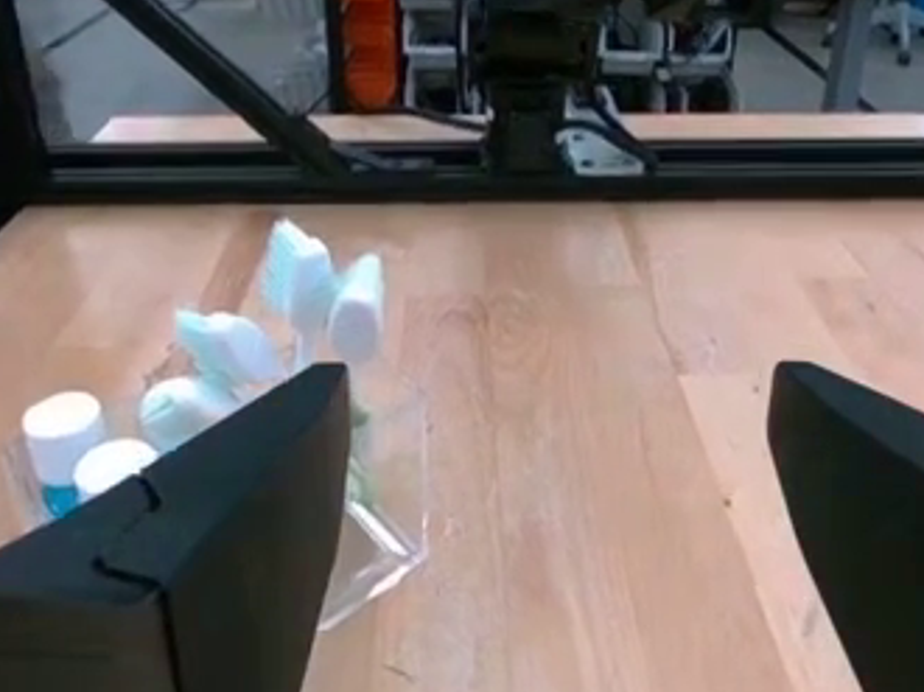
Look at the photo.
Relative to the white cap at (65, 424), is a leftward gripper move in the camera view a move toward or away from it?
Toward.
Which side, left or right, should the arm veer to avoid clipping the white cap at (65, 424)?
Right.
